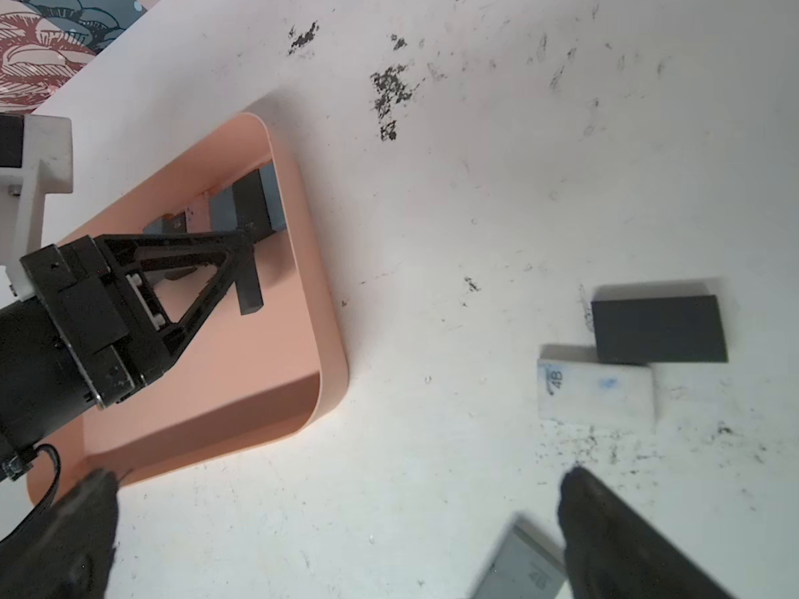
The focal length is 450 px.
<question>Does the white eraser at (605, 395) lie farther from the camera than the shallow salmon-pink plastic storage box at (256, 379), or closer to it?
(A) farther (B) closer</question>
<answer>(B)</answer>
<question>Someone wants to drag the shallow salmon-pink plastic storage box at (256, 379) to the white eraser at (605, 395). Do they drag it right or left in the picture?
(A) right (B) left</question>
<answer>(A)</answer>
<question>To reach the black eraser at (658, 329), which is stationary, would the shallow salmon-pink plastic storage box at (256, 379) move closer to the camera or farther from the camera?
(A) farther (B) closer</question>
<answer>(B)</answer>
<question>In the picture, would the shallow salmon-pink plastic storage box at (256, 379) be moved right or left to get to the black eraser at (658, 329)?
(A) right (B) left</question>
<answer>(A)</answer>
